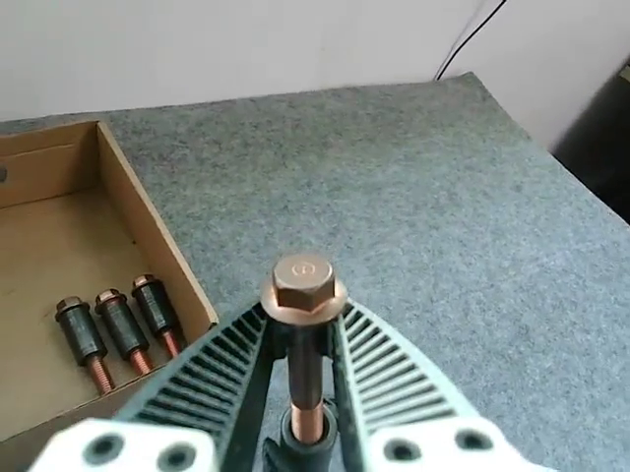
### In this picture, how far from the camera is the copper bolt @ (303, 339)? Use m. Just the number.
0.108

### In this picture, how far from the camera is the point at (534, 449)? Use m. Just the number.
0.315

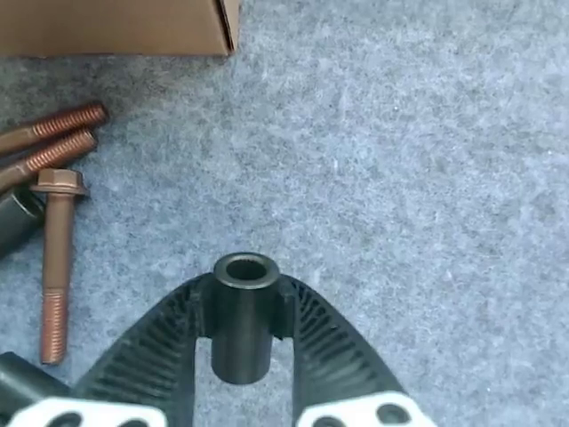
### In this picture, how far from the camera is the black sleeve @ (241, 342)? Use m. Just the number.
0.113

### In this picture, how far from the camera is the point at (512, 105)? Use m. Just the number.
0.168

